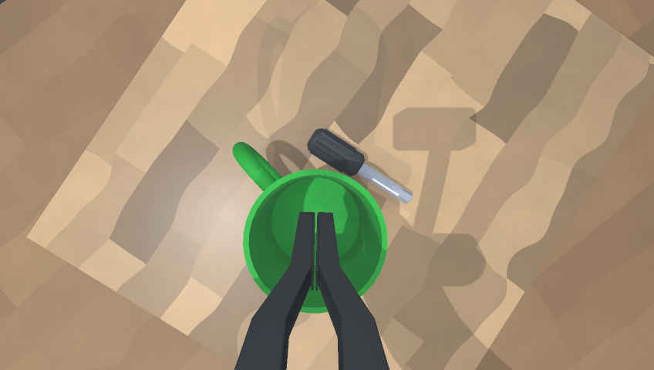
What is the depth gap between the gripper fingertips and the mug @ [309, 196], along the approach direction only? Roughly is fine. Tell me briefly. Measured along the approach axis, the fingertips are short of the mug @ [309, 196] by 3in.
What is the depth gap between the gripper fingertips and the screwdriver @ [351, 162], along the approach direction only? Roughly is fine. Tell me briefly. Measured along the approach axis, the fingertips are short of the screwdriver @ [351, 162] by 3in.
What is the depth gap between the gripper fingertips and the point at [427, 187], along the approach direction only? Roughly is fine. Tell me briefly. Measured along the approach axis, the fingertips are short of the point at [427, 187] by 3in.
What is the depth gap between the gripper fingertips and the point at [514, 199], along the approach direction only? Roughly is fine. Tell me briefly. Measured along the approach axis, the fingertips are short of the point at [514, 199] by 3in.
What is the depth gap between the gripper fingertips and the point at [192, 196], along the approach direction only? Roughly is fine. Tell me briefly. Measured along the approach axis, the fingertips are short of the point at [192, 196] by 3in.
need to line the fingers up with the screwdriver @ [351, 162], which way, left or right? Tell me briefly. Relative to my fingers, the screwdriver @ [351, 162] is on my right.
